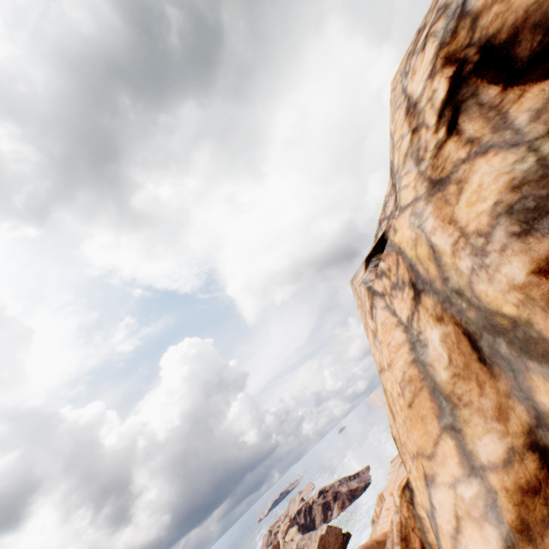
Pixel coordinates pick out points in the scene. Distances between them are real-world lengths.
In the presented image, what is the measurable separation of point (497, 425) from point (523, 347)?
0.90 metres

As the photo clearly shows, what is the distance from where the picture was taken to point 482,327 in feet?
8.51

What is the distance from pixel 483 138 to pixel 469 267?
1.26 metres

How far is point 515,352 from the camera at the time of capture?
227cm

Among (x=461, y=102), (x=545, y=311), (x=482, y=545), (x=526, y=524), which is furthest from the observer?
(x=461, y=102)

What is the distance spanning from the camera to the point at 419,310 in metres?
3.66

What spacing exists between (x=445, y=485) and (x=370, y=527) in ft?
351

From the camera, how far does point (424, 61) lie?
383 cm

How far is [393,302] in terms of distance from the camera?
4.38m

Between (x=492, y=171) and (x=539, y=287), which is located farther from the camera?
(x=492, y=171)

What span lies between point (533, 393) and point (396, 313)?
7.12 feet

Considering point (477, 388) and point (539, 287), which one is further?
point (477, 388)

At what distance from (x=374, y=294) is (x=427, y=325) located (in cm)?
162

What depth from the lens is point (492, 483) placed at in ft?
8.04

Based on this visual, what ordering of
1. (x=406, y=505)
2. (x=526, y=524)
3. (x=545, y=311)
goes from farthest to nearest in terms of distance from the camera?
(x=406, y=505) > (x=526, y=524) > (x=545, y=311)

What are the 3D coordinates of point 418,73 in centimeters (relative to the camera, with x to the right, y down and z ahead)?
(210, -294, 402)

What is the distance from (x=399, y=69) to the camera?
5.46 meters

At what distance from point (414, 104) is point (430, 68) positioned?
1.37 ft

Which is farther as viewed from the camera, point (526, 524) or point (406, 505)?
point (406, 505)

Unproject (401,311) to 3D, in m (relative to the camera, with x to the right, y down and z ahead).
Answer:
(1.92, 0.57, 4.17)

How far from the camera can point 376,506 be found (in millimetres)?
15414

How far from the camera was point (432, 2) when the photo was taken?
4652 millimetres

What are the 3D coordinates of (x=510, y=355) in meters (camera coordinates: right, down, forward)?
(2.01, 0.69, 2.33)
